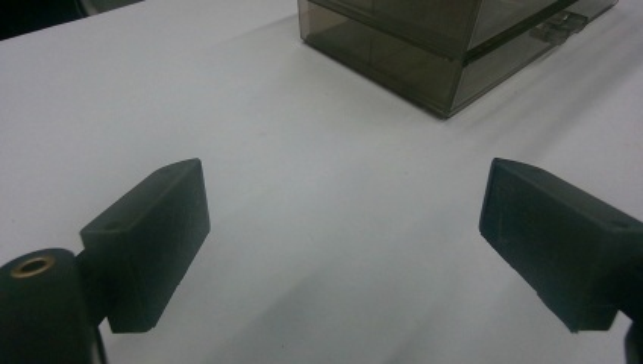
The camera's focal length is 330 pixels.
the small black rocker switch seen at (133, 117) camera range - can't see any small black rocker switch
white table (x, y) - (228, 114)
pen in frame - no
